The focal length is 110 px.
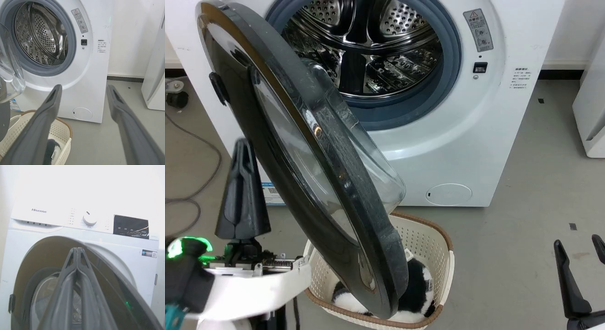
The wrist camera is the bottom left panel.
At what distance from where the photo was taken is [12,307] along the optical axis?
37.0 centimetres

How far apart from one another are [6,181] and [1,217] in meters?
0.272

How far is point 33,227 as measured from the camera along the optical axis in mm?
409

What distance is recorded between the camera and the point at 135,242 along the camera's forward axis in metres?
0.457

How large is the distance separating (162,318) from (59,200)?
94.0 centimetres

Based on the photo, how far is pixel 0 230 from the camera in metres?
0.849

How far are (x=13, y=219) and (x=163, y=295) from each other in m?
0.941

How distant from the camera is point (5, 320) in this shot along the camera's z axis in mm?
407

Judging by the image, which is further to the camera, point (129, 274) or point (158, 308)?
point (158, 308)

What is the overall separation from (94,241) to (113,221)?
115 mm

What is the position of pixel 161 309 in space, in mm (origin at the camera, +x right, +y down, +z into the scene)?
(521, 406, 732)

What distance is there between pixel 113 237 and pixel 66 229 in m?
0.188

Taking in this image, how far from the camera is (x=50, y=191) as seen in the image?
1.442 feet

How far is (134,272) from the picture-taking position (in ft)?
1.493

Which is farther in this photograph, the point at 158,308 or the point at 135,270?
the point at 158,308

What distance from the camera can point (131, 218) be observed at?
470 mm

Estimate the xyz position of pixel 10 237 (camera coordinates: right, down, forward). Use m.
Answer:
(-0.265, -0.037, 0.398)

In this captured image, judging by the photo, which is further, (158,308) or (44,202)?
(158,308)

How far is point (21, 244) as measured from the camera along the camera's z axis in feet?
1.327

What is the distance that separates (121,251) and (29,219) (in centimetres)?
37.2

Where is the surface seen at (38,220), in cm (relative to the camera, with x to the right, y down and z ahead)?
(-16.5, -9.9, 40.9)
